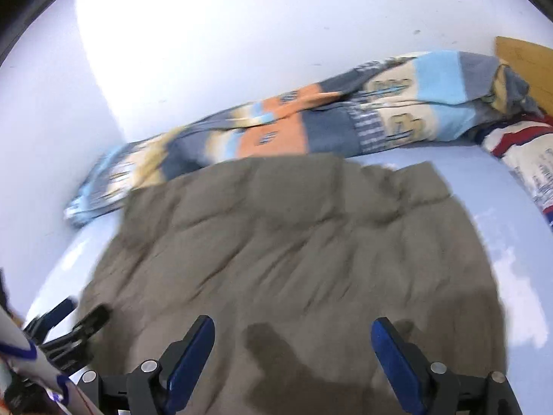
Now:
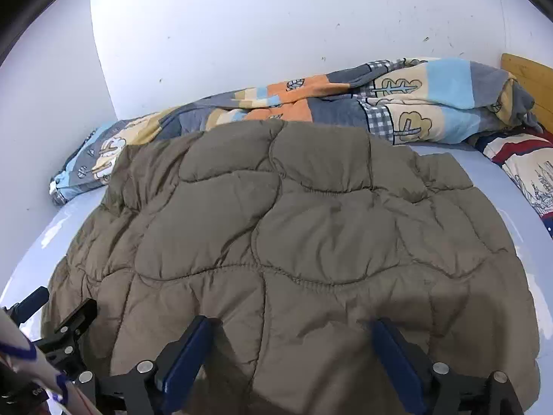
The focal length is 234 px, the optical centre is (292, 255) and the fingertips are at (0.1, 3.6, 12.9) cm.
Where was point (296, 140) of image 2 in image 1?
[269, 180]
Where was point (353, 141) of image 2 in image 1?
[320, 173]
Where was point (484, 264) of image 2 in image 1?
[443, 288]
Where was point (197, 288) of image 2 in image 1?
[180, 318]
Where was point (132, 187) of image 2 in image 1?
[137, 229]
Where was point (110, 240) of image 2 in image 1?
[124, 277]
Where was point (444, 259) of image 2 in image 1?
[395, 287]
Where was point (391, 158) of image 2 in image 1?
[360, 183]
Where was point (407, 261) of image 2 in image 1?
[354, 293]
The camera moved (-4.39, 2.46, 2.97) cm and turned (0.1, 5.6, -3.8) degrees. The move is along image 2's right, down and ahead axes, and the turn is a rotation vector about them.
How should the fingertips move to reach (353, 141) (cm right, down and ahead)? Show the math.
Same point in image 1: (320, 173)
Lens distortion: too large to triangulate
Depth ≈ 19.8 cm
Right of the camera ≈ 5.8 cm
Down from the camera ≈ -10.8 cm
From the fingertips = (right, down, depth) - fingertips = (5.8, -10.8, 19.8) - (0.1, 3.6, 12.9) = (5.7, -14.4, 6.9) cm
Would closing now pinch that exact spot? no
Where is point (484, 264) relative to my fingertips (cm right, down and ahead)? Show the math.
Same point in image 1: (443, 288)
Lens distortion: too large to triangulate
Depth ≈ 12.3 cm
Right of the camera ≈ 13.7 cm
Down from the camera ≈ 0.7 cm
From the fingertips = (right, down, depth) - fingertips = (13.7, 0.7, 12.3) - (0.1, 3.6, 12.9) = (13.6, -2.9, -0.6) cm
Would closing now pinch that exact spot? no
